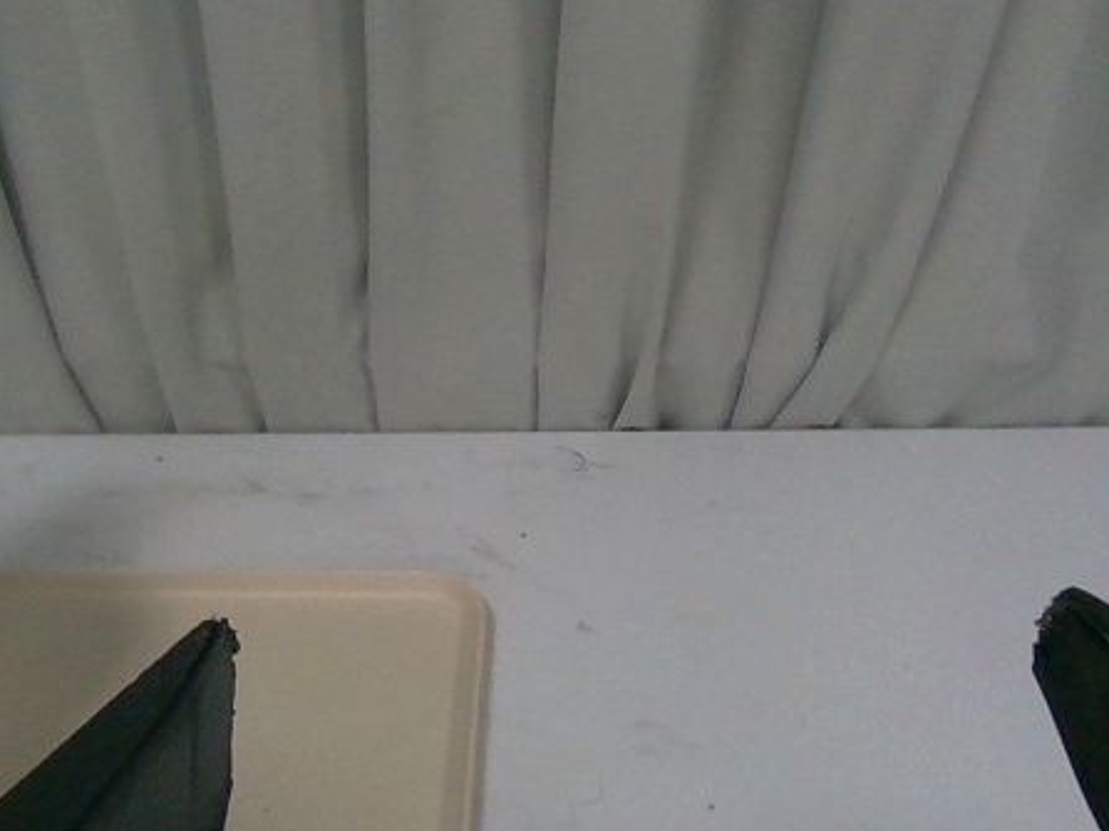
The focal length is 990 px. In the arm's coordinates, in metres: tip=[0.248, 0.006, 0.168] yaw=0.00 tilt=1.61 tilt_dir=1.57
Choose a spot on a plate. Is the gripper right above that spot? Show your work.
Plate: at (346, 792)
Where the gripper would land: below the image
Offset right in the image ≈ -0.083 m
Offset up in the image ≈ 0.199 m
Image right, in the arm's axes = (cos(yaw), sin(yaw)) = (cos(0.00), sin(0.00)) = (1.000, 0.000)
Image up, in the arm's axes = (-sin(yaw), cos(yaw)) = (0.000, 1.000)
Move = offset right · image right + offset up · image up = -0.083 · (1.000, 0.000) + 0.199 · (0.000, 1.000) = (-0.083, 0.199) m
Target = tip + move = (0.248, 0.006) + (-0.083, 0.199) = (0.165, 0.205) m
Distance to move = √((-0.083)² + 0.199²) = 0.216 m
Lined up (within 0.02 m)? 0.216 ≥ 0.02, so no
